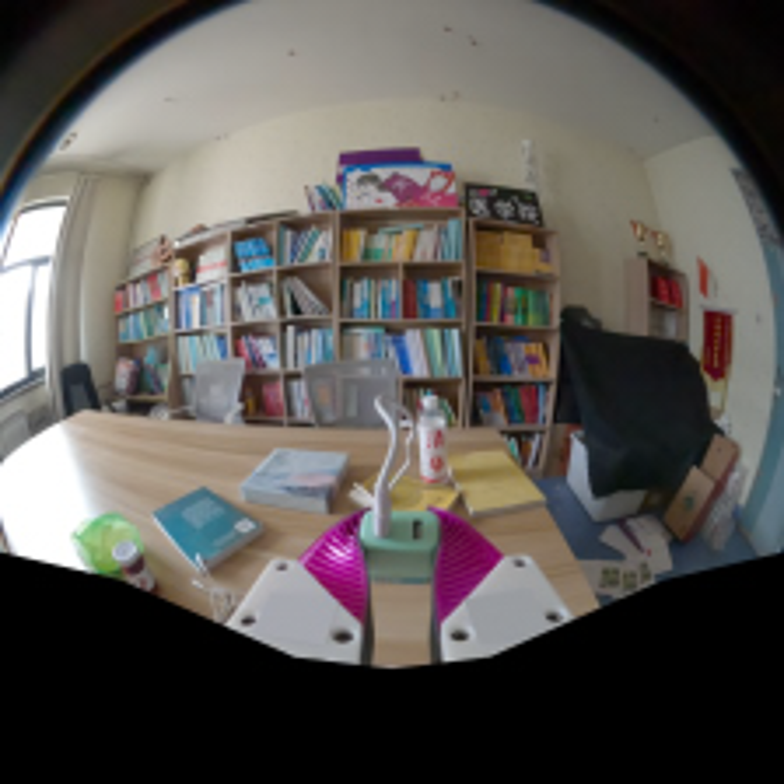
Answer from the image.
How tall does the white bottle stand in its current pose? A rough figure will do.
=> ~8 inches.
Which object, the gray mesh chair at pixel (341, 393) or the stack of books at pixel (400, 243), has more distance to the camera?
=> The stack of books.
